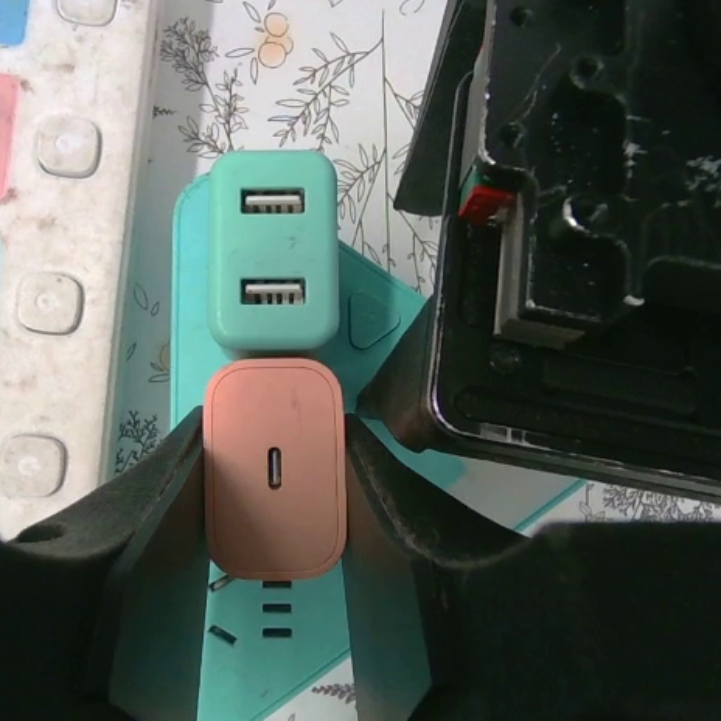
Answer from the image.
Would the white power strip be in the half of this photo touching the neighbouring image if the neighbour went on the left?

yes

From the viewpoint of someone facing the lens, which side is the white power strip on when compared to the teal USB plug, left or right?

right

If detections are sorted by top-left-origin y in ascending order, which comes first, the teal USB plug or the white power strip?

the teal USB plug

Reading the image from its top edge downward, does the white power strip come after the teal USB plug?

yes

